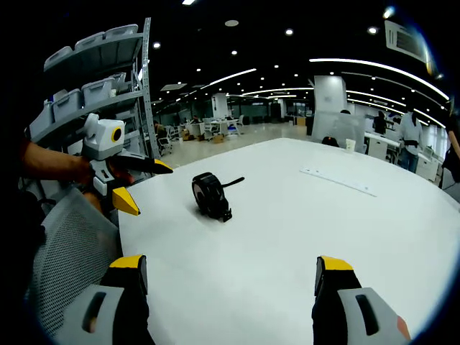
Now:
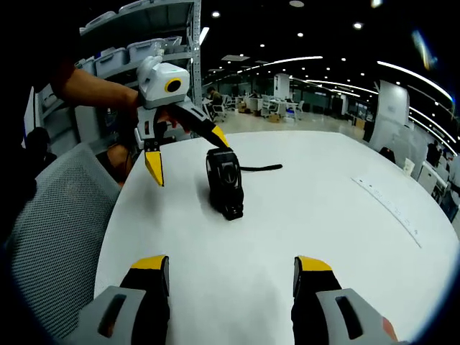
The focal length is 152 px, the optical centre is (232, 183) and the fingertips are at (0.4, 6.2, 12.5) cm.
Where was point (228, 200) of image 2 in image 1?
[220, 208]
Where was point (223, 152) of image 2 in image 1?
[207, 176]
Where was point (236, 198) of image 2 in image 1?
[223, 206]
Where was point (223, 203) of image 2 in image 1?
[217, 211]
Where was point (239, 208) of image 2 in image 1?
[228, 212]
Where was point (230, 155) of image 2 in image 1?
[212, 177]
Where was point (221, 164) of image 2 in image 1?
[209, 184]
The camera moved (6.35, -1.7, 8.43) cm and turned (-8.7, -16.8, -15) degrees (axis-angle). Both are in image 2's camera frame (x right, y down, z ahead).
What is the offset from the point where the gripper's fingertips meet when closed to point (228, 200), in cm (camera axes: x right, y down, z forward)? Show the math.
In image 1: (220, 208)
Lens distortion: small
With the camera's turn undone = (220, 208) rotated by (8.7, 16.8, 15) degrees = (261, 187)
Shift in x = 261 - 228 = 33 px
Pixels from centre = 261 - 232 = 29 px
Depth = (focal length * move right - pixels from centre * move ahead) / shift = (152 * 6.35 - 29 * 8.43) / 33 = (965.2 - 244.47) / 33 = 720.73 / 33 = 21.8 cm
Right of the camera = (x - centre x) * depth / focal length = (228 - 232) * 21.8 / 152 = -0.6 cm
Down from the camera = (y - centre y) * depth / focal length = (200 - 183) * 21.8 / 152 = 2.4 cm
From the fingertips = (right, down, depth) - fingertips = (-0.6, 2.4, 21.8) - (0.4, 6.2, 12.5) = (-1.0, -3.8, 9.3) cm
Would the fingertips close on that exact spot? no
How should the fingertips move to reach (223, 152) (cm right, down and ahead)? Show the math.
In image 1: (207, 176)
Lens distortion: small
With the camera's turn undone = (207, 176) rotated by (8.7, 16.8, 15) degrees = (257, 152)
Shift in x = 257 - 223 = 34 px
Pixels from centre = 257 - 232 = 25 px
Depth = (focal length * move right - pixels from centre * move ahead) / shift = (152 * 6.35 - 25 * 8.43) / 34 = (965.2 - 210.75) / 34 = 754.45 / 34 = 22.2 cm
Right of the camera = (x - centre x) * depth / focal length = (223 - 232) * 22.2 / 152 = -1.3 cm
Down from the camera = (y - centre y) * depth / focal length = (152 - 183) * 22.2 / 152 = -4.5 cm
From the fingertips = (right, down, depth) - fingertips = (-1.3, -4.5, 22.2) - (0.4, 6.2, 12.5) = (-1.7, -10.7, 9.7) cm
Would the fingertips close on that exact spot? no
